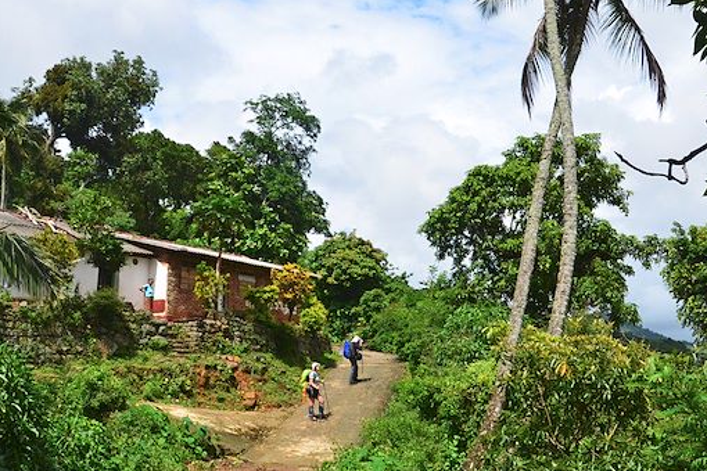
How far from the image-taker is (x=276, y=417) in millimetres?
18630

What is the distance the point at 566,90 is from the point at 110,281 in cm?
1665

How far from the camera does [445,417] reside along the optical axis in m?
14.8

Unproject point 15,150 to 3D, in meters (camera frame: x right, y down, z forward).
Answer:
(-12.67, -3.22, 31.53)

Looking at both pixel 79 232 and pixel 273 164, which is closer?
pixel 79 232

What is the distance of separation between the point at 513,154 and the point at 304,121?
56.1 feet

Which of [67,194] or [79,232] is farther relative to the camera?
[67,194]

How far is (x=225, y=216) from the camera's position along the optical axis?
2551 centimetres

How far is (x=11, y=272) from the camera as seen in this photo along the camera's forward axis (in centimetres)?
1471

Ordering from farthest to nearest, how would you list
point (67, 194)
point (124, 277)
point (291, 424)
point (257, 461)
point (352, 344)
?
point (67, 194) > point (124, 277) > point (352, 344) > point (291, 424) > point (257, 461)

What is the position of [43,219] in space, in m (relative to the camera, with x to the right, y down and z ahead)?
(-9.84, -0.51, 26.64)

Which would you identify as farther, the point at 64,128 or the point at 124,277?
the point at 64,128

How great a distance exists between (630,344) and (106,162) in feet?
119

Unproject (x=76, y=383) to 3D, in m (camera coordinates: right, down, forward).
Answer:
(-4.88, 2.62, 14.77)

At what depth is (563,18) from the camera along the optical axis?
15.6m

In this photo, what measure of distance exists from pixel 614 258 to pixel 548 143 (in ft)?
38.1

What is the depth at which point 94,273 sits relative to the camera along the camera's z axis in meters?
24.9

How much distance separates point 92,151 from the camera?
4166cm

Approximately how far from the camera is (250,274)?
29175 mm

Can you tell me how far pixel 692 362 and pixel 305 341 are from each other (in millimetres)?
17954

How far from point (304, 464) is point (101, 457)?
4.13m

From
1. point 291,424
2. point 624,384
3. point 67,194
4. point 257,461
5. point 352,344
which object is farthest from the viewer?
point 67,194

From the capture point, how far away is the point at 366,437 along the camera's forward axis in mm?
15875
